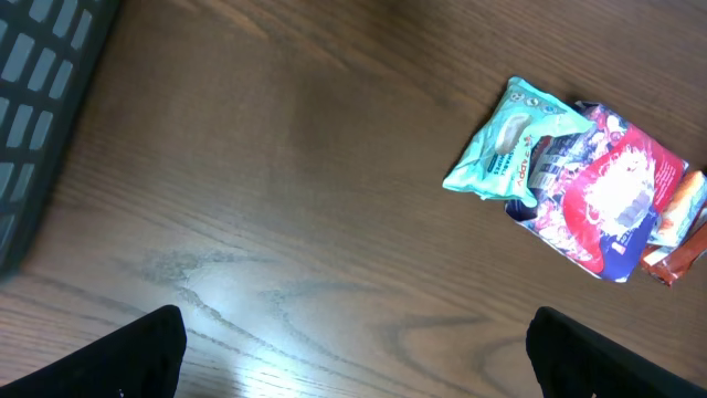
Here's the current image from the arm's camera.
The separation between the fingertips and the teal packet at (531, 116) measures 281 millimeters.
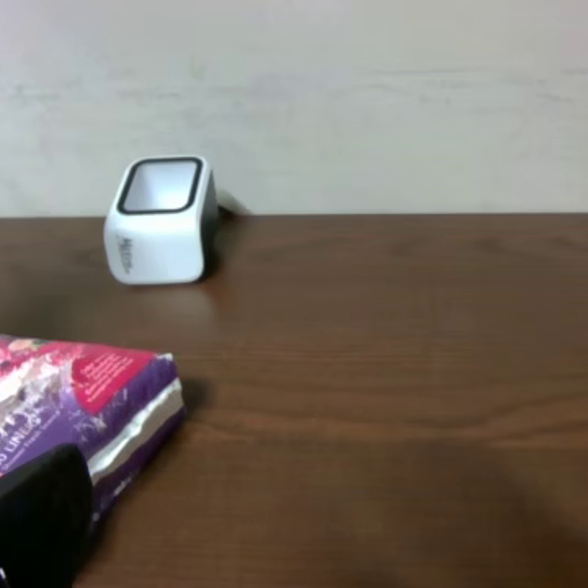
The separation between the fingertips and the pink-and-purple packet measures 240 millimeters.
